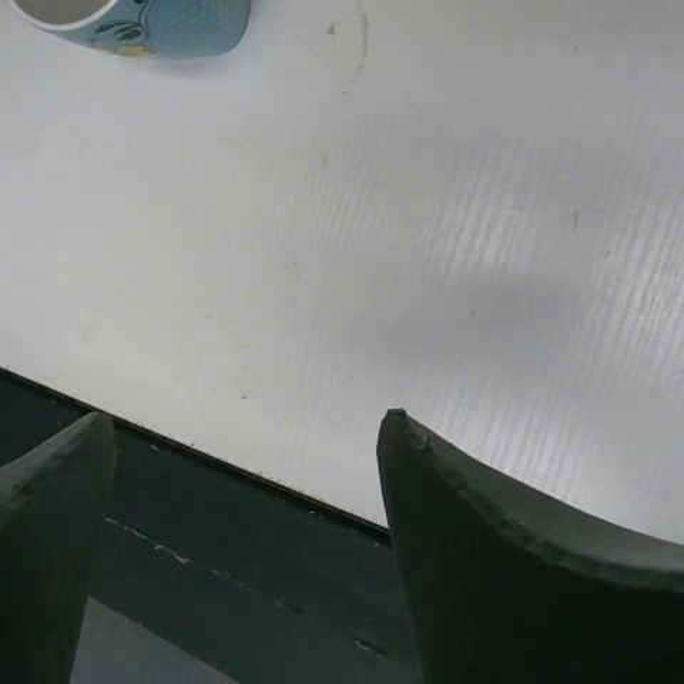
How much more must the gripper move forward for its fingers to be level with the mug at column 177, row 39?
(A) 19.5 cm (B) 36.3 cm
A
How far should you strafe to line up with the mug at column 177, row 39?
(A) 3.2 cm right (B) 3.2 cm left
B
